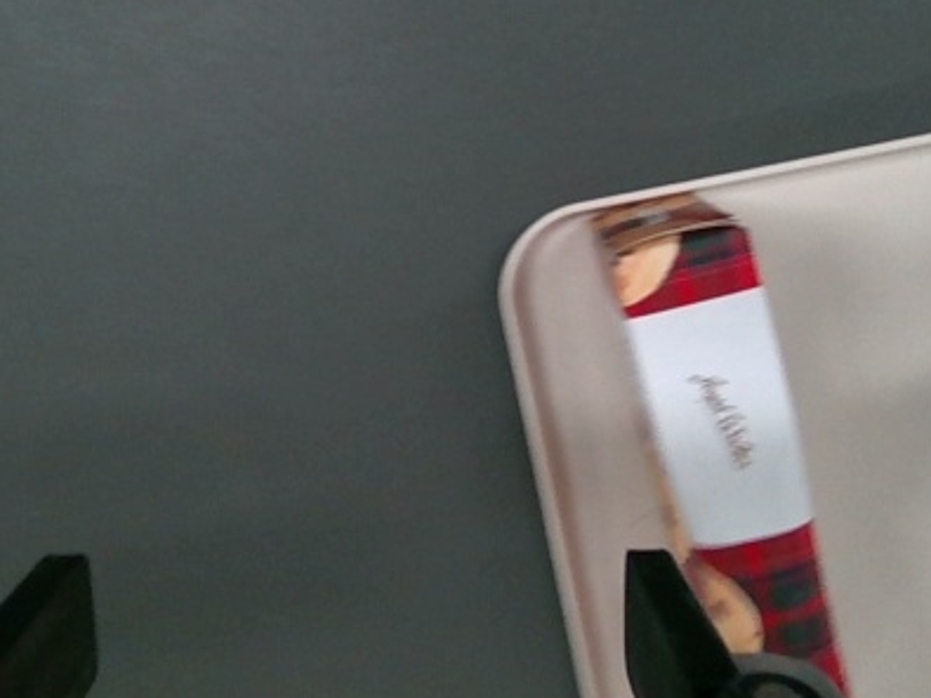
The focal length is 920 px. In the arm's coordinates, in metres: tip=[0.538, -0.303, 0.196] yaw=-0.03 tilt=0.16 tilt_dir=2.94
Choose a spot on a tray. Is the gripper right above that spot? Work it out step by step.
Tray: pixel (533, 390)
Going straight down, the gripper lands at: (461, 331)
Error right in the picture ≈ 0.028 m
Error up in the picture ≈ -0.021 m
Picture right, in the arm's axes = (cos(yaw), sin(yaw)) = (cos(-0.03), sin(-0.03)) = (1.000, -0.030)
Picture up, in the arm's axes = (-sin(yaw), cos(yaw)) = (0.030, 1.000)
Move = error right × picture right + error up × picture up = 0.028 × (1.000, -0.030) + (-0.021) × (0.030, 1.000) = (0.027, -0.022) m
New position = tip + move = (0.538, -0.303) + (0.027, -0.022) = (0.565, -0.325) m
Length of the move = √(0.027² + (-0.022)²) = 0.035 m
Lined up (within 0.02 m)? 0.035 ≥ 0.02, so no
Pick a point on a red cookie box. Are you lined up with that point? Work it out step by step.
Red cookie box: pixel (731, 413)
Going straight down, the gripper lands at: (461, 331)
Error right in the picture ≈ 0.084 m
Error up in the picture ≈ -0.003 m
Picture right, in the arm's axes = (cos(yaw), sin(yaw)) = (cos(-0.03), sin(-0.03)) = (1.000, -0.030)
Picture up, in the arm's axes = (-sin(yaw), cos(yaw)) = (0.030, 1.000)
Move = error right × picture right + error up × picture up = 0.084 × (1.000, -0.030) + (-0.003) × (0.030, 1.000) = (0.084, -0.006) m
New position = tip + move = (0.538, -0.303) + (0.084, -0.006) = (0.622, -0.309) m
Length of the move = √(0.084² + (-0.006)²) = 0.084 m
Lined up (within 0.02 m)? 0.084 ≥ 0.02, so no
